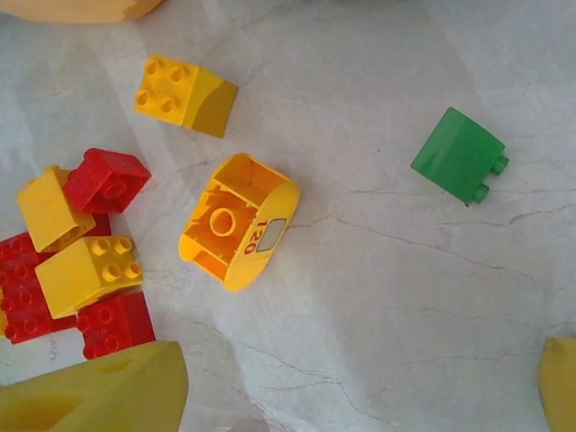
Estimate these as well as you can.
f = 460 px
Suppose the loose green brick seen at (457, 157) stays put and the rounded yellow brick seen at (237, 221) is blown toward it. Would the rounded yellow brick seen at (237, 221) drift to the right in the photo?
=> yes
Would pushing the loose green brick seen at (457, 157) to the left, as seen from the camera, move it toward the rounded yellow brick seen at (237, 221)?
=> yes
